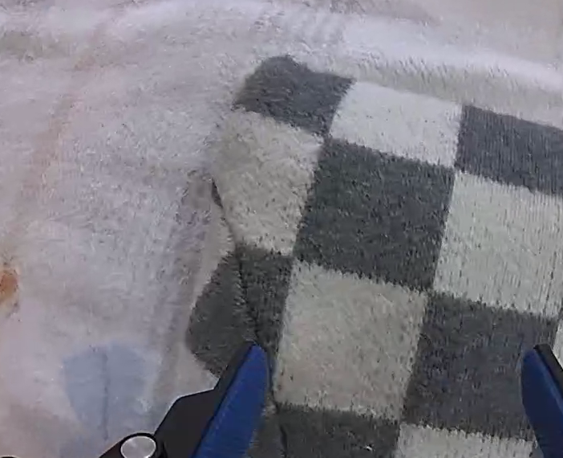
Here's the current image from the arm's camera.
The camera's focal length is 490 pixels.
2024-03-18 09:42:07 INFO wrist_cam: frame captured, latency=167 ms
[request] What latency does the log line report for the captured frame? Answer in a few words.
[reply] 167 ms
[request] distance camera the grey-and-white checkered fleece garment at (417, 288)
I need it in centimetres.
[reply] 17.6
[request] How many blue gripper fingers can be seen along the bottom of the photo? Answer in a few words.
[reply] Two fingers
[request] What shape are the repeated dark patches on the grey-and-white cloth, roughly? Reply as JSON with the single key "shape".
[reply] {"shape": "square"}
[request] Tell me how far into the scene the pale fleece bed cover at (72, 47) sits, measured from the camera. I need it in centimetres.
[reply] 28.1
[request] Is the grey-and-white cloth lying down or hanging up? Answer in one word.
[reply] Lying
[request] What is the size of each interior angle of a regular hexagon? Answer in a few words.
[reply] 120 degrees
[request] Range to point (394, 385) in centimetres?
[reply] 16.6
